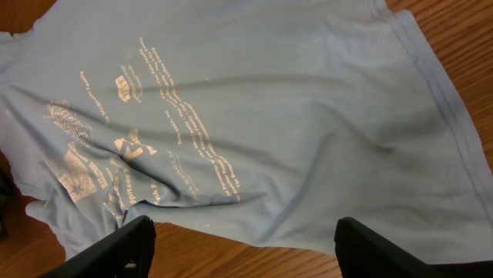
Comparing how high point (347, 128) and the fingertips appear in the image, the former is higher.
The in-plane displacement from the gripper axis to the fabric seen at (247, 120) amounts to 0.2 cm right and 3.0 cm down.
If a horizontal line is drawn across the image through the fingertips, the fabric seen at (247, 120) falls above it.
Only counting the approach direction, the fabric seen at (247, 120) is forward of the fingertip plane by 20.1 cm.
